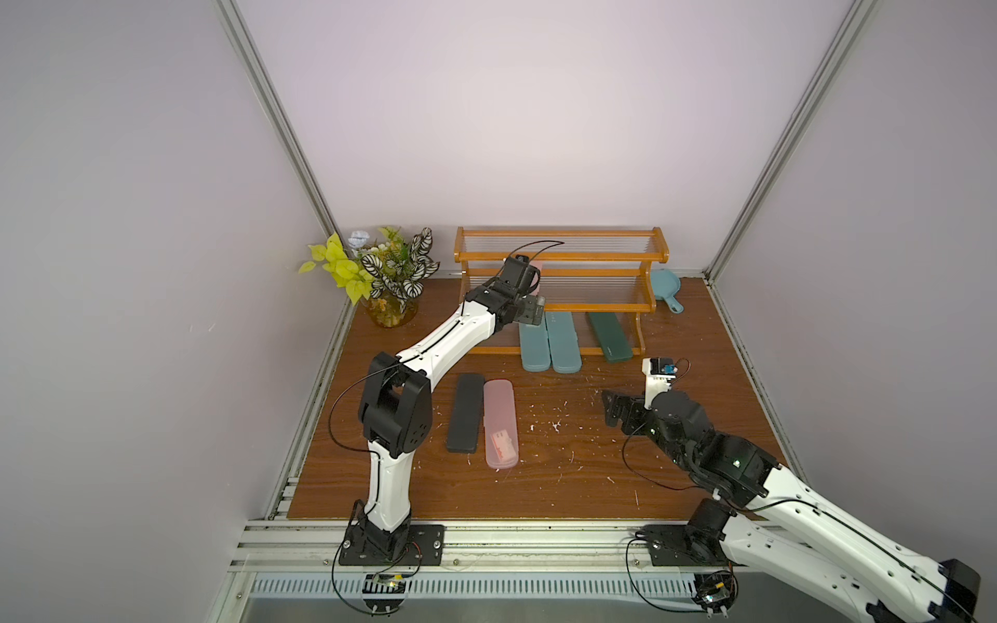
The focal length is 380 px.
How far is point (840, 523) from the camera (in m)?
0.454
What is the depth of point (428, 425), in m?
0.557
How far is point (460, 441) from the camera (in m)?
0.874
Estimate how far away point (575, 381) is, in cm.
98.7
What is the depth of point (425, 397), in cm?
50.8
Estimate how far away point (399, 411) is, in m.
0.512
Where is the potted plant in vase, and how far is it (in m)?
(384, 273), 0.879 m
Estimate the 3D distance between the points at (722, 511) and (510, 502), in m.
0.405
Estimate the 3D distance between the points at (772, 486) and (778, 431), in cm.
57.2
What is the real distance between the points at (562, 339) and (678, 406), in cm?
49.6
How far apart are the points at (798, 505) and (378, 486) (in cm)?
58.2
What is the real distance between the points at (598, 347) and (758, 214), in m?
0.576
